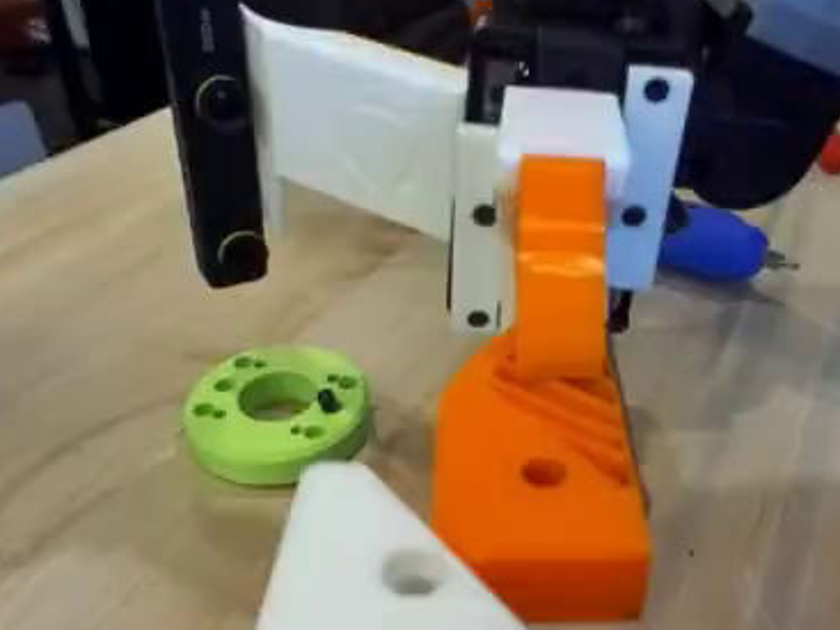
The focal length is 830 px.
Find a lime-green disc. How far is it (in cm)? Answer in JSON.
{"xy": [278, 411], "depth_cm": 42.6}
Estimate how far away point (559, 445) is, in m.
0.160
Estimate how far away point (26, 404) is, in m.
0.425
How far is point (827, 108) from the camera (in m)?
0.336
